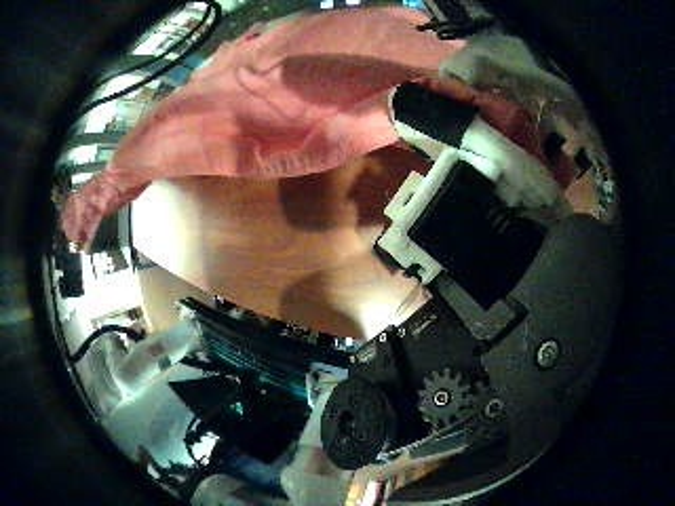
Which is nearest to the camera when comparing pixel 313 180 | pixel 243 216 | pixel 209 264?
pixel 313 180

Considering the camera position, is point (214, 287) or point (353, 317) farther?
point (214, 287)

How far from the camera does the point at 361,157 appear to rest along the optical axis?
0.411 ft

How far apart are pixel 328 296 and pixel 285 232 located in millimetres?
75

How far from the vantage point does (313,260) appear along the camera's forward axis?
0.497ft

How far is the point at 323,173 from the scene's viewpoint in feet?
0.447

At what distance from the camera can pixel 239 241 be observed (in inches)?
6.87

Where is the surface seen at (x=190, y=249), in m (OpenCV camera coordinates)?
(-0.235, 0.002, 0.211)

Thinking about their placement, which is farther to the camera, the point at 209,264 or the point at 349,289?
the point at 209,264

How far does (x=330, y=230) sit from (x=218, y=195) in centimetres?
16.2

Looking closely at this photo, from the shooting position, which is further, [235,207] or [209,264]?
[209,264]

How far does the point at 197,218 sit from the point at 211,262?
0.245 feet

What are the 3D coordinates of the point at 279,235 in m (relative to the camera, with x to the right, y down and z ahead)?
(-0.053, -0.014, 0.158)

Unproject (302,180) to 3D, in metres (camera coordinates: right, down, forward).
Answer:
(-0.027, -0.065, 0.143)

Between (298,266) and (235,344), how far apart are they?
0.312m

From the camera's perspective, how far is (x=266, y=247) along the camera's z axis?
0.164 m

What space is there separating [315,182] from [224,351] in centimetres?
45.8

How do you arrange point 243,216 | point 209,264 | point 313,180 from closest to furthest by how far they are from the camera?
1. point 313,180
2. point 243,216
3. point 209,264

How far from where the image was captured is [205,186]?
18.3 centimetres

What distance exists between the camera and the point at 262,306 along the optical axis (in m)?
0.179

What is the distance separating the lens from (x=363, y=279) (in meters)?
0.140

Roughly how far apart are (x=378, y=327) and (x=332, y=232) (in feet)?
0.336

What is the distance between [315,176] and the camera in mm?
139
